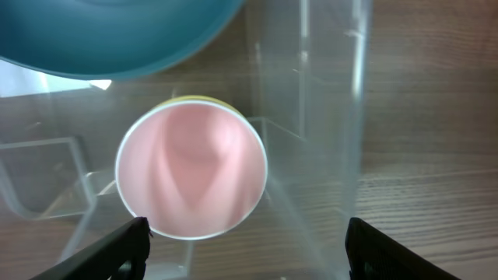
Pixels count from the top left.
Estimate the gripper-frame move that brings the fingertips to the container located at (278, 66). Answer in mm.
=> 27 right, 32 up, 162 forward
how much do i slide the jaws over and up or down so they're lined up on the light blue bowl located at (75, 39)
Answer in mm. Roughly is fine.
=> 119 left, 59 up
